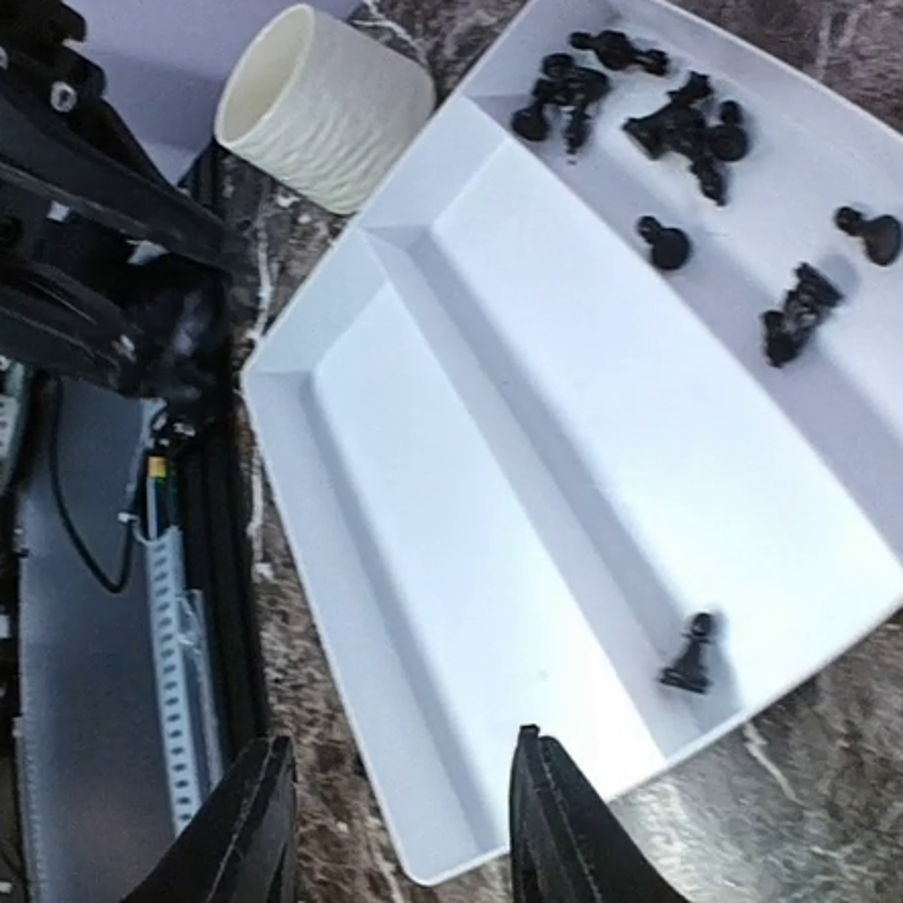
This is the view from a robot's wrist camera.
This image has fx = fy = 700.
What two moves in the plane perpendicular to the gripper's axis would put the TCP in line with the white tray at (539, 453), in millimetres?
Move 50 millimetres to the right and 36 millimetres down.
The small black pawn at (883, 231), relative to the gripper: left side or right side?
Right for the small black pawn at (883, 231).
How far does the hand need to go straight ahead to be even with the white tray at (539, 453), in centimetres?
16.3 centimetres or so.
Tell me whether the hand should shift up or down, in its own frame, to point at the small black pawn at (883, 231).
You'd move up.
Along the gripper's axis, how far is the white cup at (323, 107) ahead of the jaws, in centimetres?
Approximately 28.9 centimetres.
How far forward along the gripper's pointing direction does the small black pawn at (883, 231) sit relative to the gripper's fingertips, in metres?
Roughly 0.111 metres.
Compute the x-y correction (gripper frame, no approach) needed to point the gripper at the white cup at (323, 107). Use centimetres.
In the tool frame, pointing the fingers straight at the white cup at (323, 107) calls for a shift of 3.9 centimetres to the left and 8.6 centimetres up.
